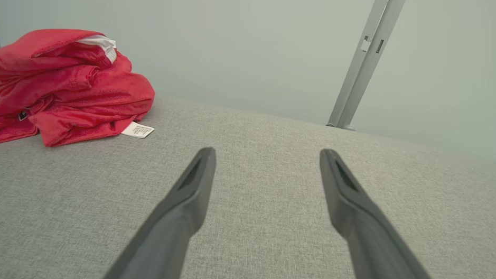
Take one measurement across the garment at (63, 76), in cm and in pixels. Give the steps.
Real span ≈ 12.5 cm
Endpoints: (62, 30), (65, 144)
Span in pixels = √((65 − 62)² + (144 − 30)²) = 114 px
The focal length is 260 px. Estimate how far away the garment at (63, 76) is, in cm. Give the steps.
Distance = focal length × real span ÷ span in pixels = 260 × 12.5 ÷ 114 = 28.5 cm
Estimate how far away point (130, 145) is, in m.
0.311
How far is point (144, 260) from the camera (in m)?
0.061
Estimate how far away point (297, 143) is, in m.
0.389
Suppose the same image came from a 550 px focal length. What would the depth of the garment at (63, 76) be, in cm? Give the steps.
Distance = focal length × real span ÷ span in pixels = 550 × 12.5 ÷ 114 = 60.3 cm
